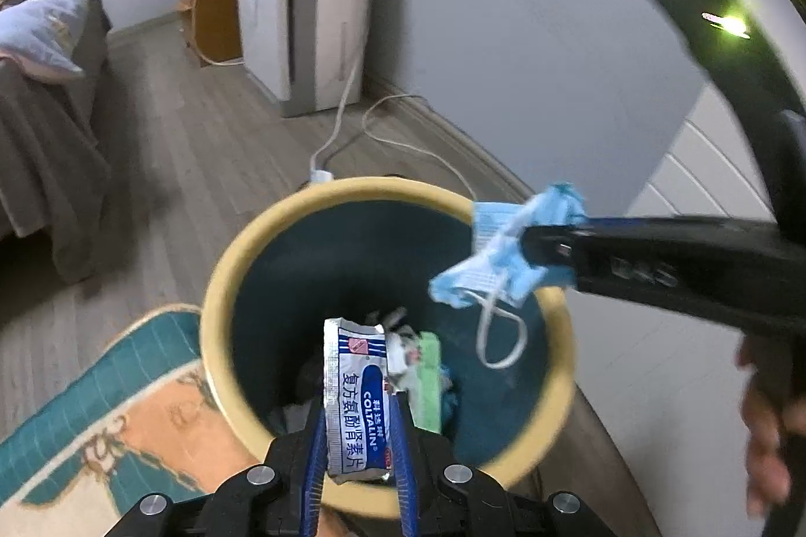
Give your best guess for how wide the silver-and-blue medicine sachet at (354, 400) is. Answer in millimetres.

22 mm

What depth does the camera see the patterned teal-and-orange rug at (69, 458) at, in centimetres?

16.9 cm

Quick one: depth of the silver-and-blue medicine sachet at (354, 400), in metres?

0.116 m

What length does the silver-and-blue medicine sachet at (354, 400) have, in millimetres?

54 mm

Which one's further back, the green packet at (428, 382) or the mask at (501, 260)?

The green packet

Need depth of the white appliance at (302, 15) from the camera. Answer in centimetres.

56.7 cm

